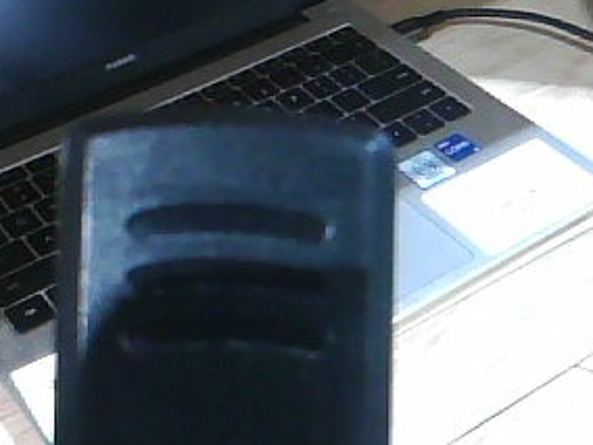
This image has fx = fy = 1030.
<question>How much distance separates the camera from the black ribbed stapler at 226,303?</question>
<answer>~87 mm</answer>
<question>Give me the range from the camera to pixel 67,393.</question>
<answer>~87 mm</answer>
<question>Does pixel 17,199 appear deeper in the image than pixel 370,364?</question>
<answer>Yes</answer>
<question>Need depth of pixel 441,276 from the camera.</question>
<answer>~457 mm</answer>
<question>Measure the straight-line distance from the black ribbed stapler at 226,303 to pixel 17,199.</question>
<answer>~420 mm</answer>
